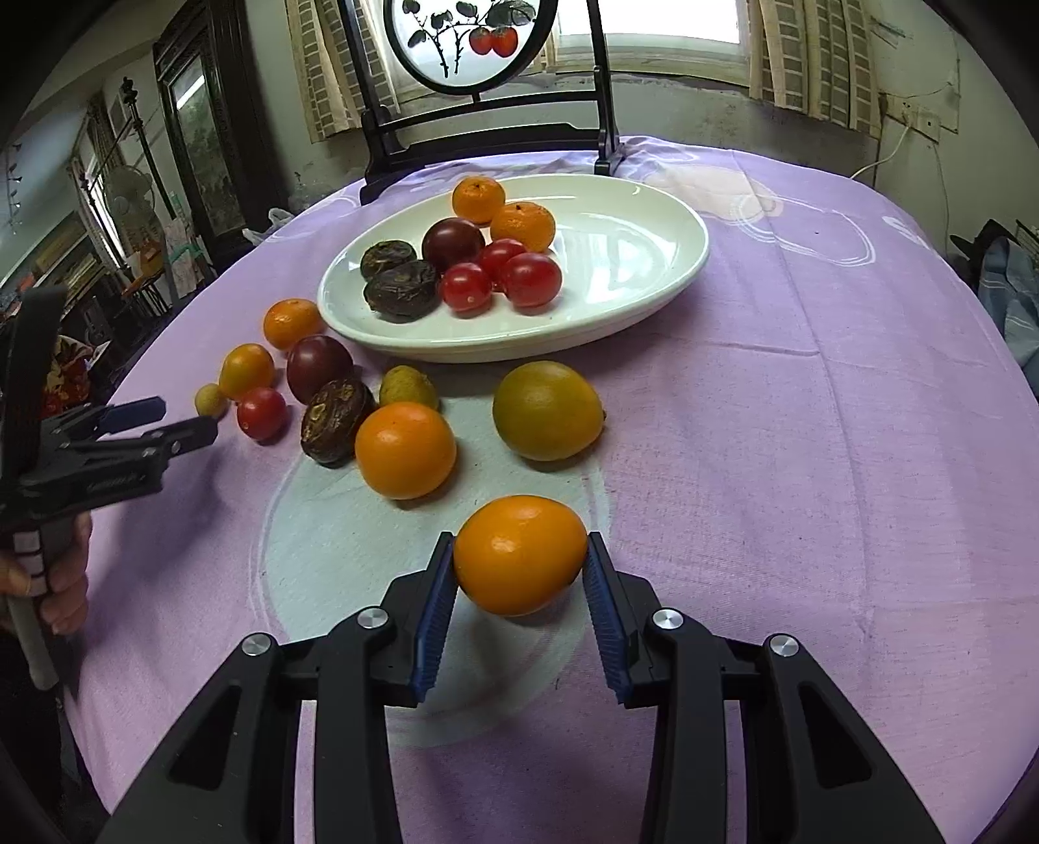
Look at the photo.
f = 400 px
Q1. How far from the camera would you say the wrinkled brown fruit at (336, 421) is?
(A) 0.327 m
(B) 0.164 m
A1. B

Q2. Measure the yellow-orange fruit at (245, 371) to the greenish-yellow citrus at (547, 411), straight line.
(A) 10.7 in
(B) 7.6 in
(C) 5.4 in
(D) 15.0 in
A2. B

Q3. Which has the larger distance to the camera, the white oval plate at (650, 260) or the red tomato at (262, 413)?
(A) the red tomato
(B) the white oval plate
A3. B

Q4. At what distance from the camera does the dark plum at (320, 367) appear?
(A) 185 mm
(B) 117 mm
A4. A

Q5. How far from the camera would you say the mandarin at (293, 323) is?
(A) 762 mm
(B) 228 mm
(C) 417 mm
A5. B

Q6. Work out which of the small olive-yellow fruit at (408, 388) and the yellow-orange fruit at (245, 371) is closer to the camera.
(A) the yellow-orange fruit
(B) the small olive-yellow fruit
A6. B

